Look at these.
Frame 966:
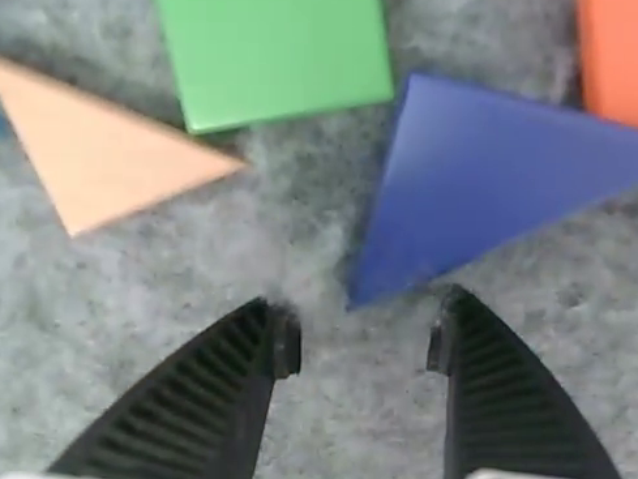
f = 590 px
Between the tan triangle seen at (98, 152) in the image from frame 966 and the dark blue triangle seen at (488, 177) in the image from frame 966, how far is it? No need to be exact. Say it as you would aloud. seven centimetres
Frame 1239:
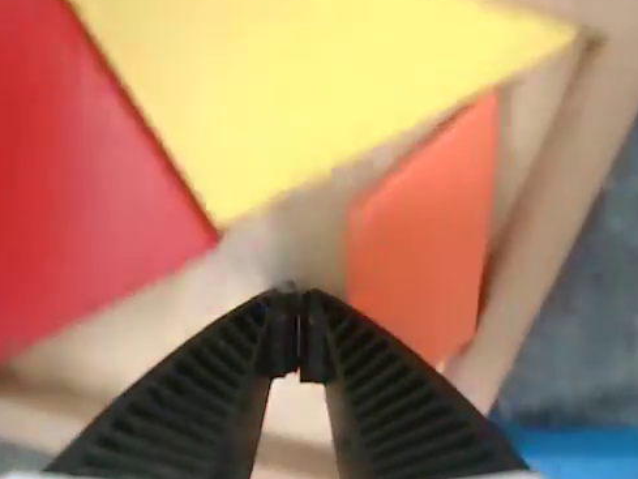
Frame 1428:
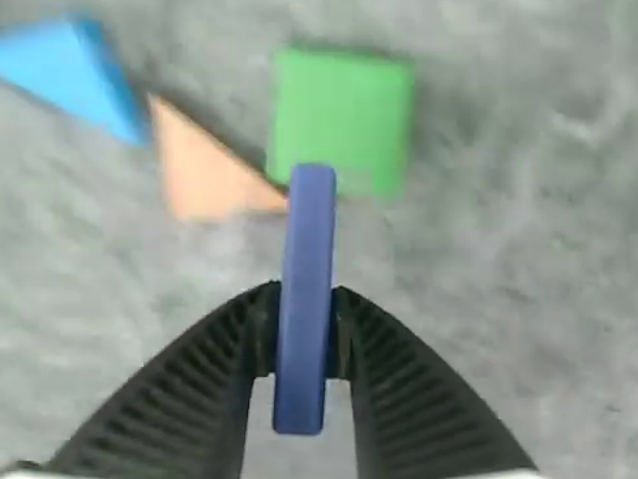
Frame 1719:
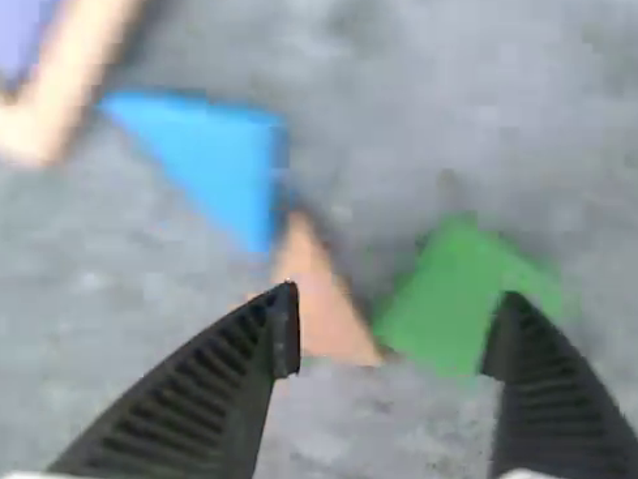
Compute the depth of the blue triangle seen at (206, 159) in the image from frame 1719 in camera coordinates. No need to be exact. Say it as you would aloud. twelve centimetres
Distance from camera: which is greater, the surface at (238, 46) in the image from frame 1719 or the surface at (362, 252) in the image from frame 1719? the surface at (362, 252) in the image from frame 1719
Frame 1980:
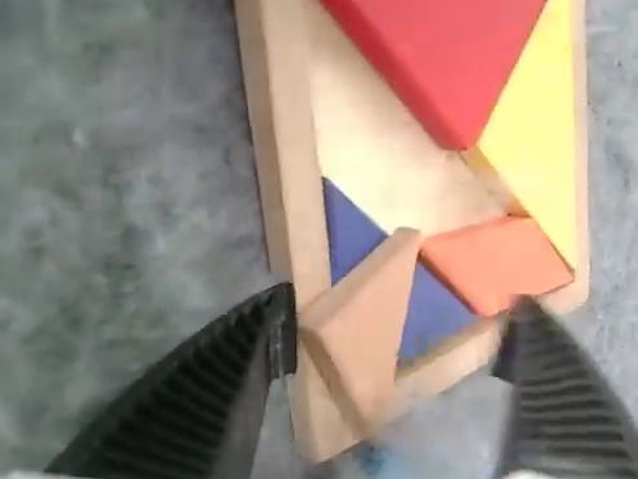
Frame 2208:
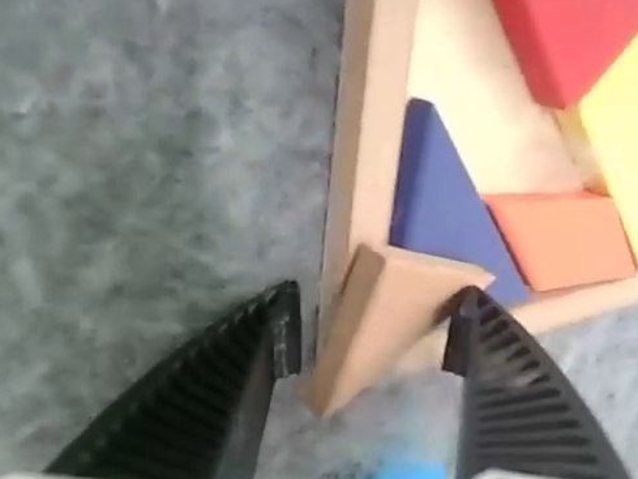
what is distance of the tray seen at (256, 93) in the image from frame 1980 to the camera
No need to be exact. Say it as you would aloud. eleven centimetres
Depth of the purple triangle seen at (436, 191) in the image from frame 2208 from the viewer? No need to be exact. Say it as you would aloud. twelve centimetres
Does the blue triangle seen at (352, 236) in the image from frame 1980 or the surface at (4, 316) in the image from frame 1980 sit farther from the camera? the blue triangle seen at (352, 236) in the image from frame 1980
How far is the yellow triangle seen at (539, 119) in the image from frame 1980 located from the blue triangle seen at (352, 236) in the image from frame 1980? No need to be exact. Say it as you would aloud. eight centimetres
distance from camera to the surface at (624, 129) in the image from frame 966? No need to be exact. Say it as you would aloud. nine centimetres
